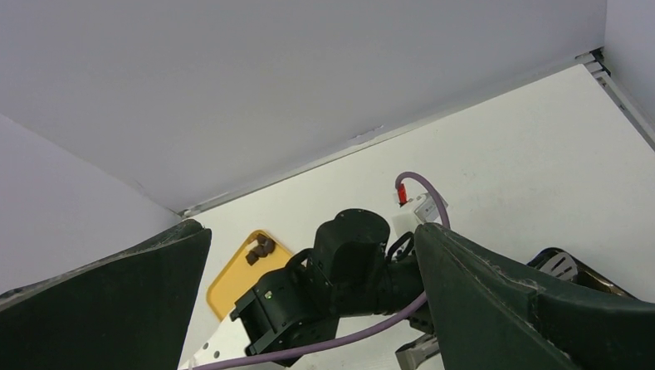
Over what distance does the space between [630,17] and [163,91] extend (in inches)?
34.85

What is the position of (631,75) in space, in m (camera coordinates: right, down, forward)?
(0.540, -0.194, 0.648)

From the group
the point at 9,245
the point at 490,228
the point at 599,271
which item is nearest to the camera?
the point at 599,271

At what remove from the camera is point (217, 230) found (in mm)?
1009

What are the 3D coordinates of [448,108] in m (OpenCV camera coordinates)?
(0.277, -0.176, 0.831)

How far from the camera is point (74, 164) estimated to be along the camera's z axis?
0.91 meters

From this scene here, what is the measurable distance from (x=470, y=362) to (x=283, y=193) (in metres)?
0.87

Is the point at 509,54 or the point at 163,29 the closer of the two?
the point at 163,29

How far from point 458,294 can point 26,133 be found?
1.05m

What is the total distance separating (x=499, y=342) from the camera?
8.5cm

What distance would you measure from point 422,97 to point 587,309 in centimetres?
81.7

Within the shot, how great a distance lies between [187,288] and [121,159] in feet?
3.16

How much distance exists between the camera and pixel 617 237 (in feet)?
1.77

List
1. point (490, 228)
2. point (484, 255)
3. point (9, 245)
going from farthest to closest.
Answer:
1. point (9, 245)
2. point (490, 228)
3. point (484, 255)

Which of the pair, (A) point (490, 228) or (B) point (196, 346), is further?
(B) point (196, 346)

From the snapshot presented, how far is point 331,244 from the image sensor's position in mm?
338

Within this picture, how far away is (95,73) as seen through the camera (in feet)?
2.38

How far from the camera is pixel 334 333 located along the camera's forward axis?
36.1 centimetres

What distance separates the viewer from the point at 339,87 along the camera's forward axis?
2.601 ft

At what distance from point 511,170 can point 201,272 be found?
0.67 metres

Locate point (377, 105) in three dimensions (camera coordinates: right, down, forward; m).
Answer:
(0.115, -0.185, 0.841)

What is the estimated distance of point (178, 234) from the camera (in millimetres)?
121

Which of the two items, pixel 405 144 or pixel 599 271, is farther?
pixel 405 144
